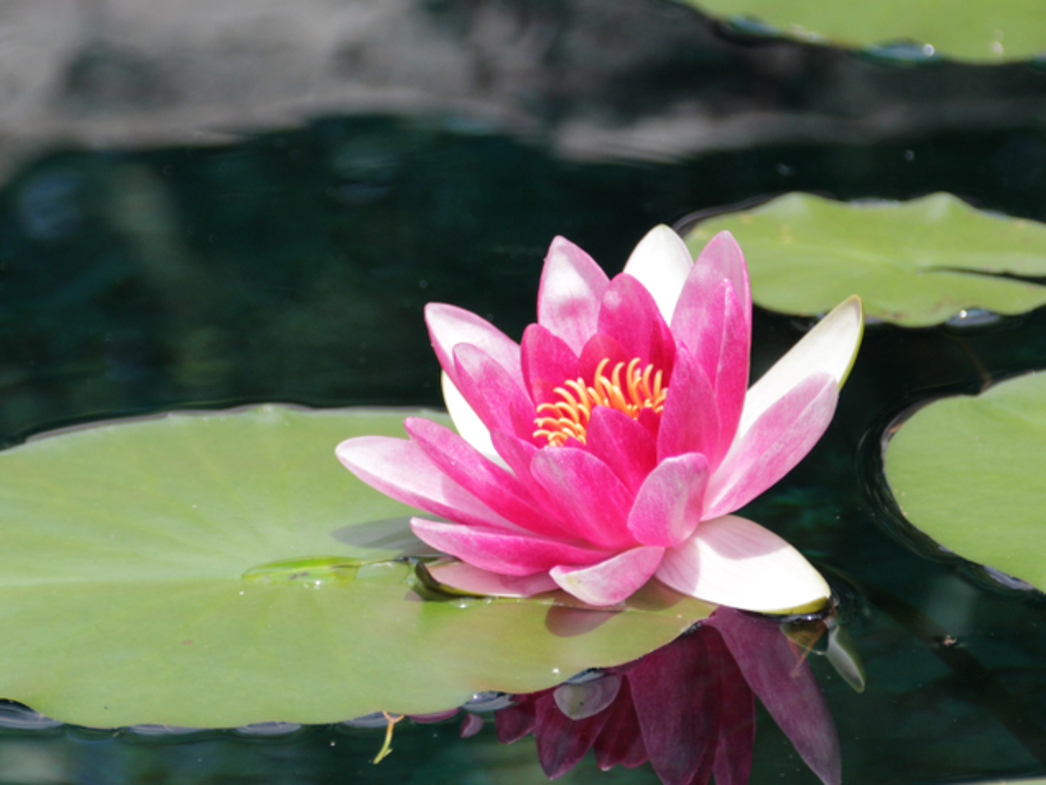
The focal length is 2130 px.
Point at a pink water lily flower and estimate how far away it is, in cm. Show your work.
Location: (617, 433)
Edges: (365, 483), (839, 384)
Size in pixels = sqrt((839 - 365)^2 + (483 - 384)^2) = 484 px
Real size ≈ 10.7 cm
Distance from the camera = focal length * real size / size in pixels = 2130 * 10.7 / 484 = 47.1 cm
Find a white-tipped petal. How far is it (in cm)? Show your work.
Location: (742, 568)
Edges: (666, 552), (829, 588)
Size in pixels = sqrt((829 - 666)^2 + (588 - 552)^2) = 167 px
Real size ≈ 3.7 cm
Distance from the camera = focal length * real size / size in pixels = 2130 * 3.7 / 167 = 47.2 cm
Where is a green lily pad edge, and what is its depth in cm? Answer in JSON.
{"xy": [168, 583], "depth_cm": 47.7}
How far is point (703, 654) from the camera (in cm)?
47.5
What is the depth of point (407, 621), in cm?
46.8
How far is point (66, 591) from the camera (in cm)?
47.6
